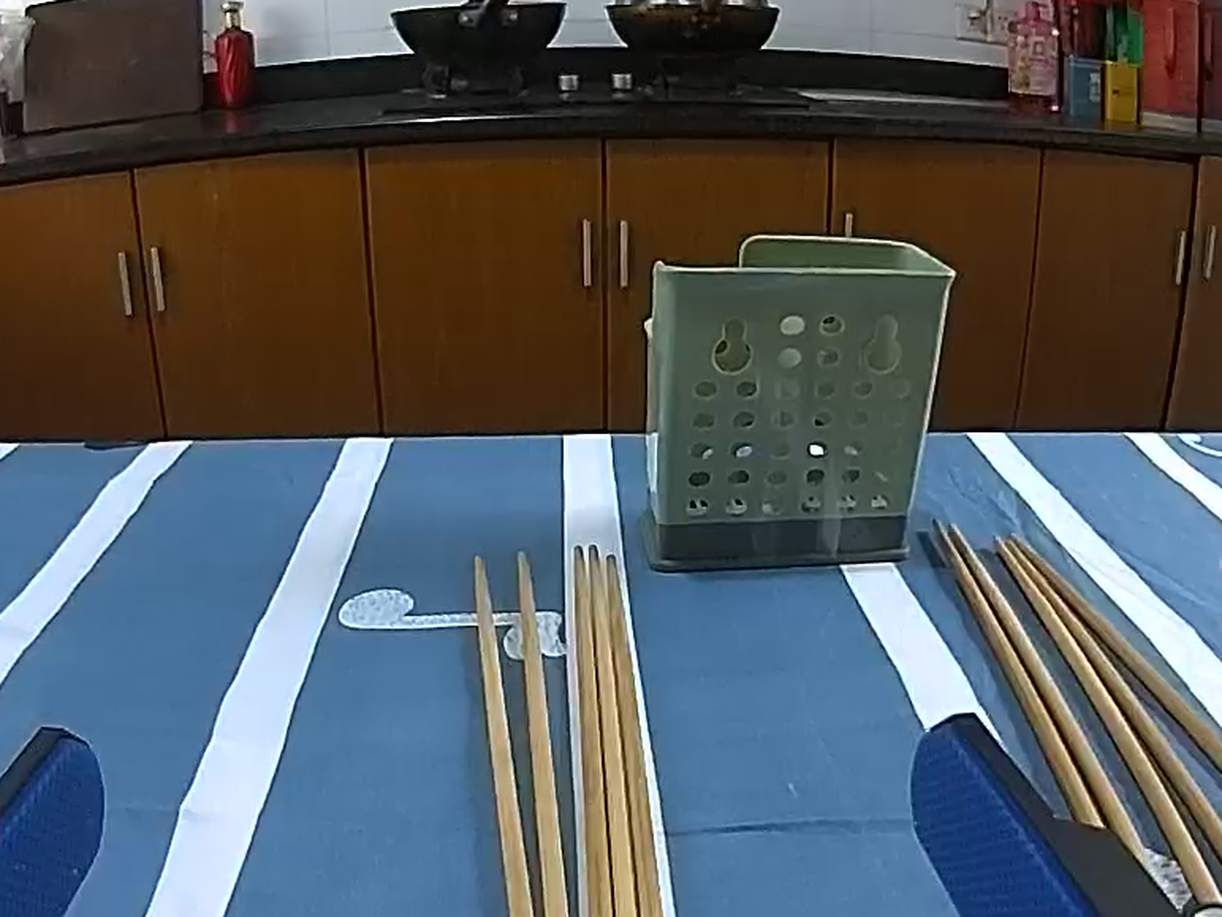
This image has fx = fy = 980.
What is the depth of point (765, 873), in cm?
27.5
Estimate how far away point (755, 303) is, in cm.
39.8
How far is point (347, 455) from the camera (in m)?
0.585
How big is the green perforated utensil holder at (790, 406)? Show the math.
True span ≈ 15.9 cm
Edges: (796, 566), (802, 235)
Apparent span = sqrt((802 - 796)^2 + (566 - 235)^2) = 331 px
